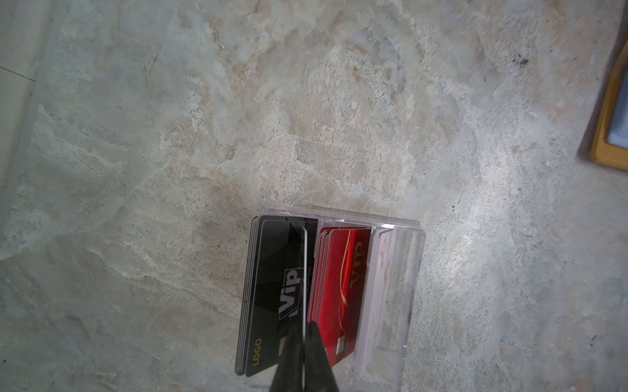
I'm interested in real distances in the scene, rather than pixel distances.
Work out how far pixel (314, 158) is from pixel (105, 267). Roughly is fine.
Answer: roughly 22 centimeters
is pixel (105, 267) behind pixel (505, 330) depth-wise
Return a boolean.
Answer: true
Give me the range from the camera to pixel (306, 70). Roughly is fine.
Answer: roughly 18 centimeters
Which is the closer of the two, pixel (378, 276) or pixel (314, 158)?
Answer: pixel (378, 276)
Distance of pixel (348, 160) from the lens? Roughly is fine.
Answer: roughly 18 centimeters
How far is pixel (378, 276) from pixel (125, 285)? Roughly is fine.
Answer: roughly 23 centimeters
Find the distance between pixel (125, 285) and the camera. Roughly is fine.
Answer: roughly 21 centimeters
